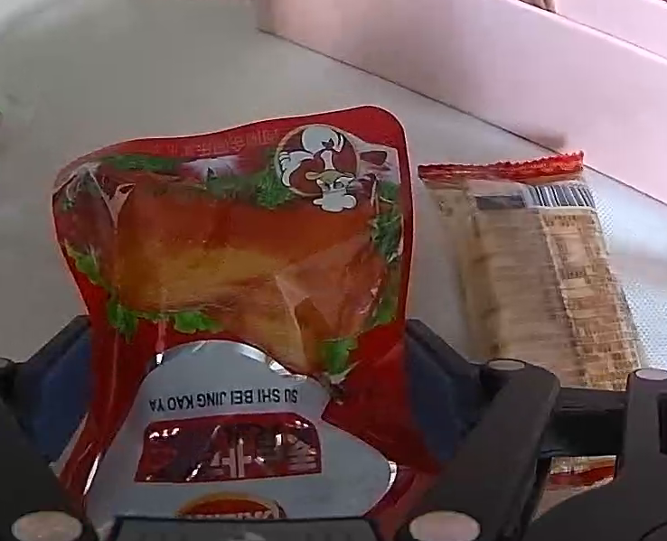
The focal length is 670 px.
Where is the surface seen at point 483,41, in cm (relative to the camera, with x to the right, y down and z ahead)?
(5.1, -7.4, 21.0)

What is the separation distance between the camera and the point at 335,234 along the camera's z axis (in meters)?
0.138

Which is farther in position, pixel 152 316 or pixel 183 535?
pixel 152 316

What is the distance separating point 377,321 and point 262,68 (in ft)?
0.493

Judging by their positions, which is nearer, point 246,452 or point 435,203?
point 246,452

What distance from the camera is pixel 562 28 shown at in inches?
7.47

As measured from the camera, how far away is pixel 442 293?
18.8cm

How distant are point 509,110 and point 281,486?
15.6cm

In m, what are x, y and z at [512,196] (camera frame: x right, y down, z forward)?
(0.053, -0.020, 0.192)

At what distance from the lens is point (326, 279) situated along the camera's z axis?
135mm

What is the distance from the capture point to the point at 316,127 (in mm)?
146

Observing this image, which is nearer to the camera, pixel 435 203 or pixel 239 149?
pixel 239 149

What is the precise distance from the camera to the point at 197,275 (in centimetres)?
13.5

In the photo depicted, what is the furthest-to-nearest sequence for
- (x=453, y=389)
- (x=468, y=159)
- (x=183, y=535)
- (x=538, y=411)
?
(x=468, y=159) → (x=453, y=389) → (x=538, y=411) → (x=183, y=535)

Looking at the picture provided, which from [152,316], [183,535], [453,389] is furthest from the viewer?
[152,316]

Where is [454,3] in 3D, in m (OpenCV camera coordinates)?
(0.041, -0.086, 0.206)

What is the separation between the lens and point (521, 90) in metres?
0.214

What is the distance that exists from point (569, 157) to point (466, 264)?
2.37 inches

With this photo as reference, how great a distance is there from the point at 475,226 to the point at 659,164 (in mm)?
74

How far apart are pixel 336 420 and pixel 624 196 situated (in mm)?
141

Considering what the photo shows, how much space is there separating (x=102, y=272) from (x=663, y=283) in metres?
0.161

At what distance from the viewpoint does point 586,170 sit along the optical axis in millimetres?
220

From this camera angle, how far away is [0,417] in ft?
0.241
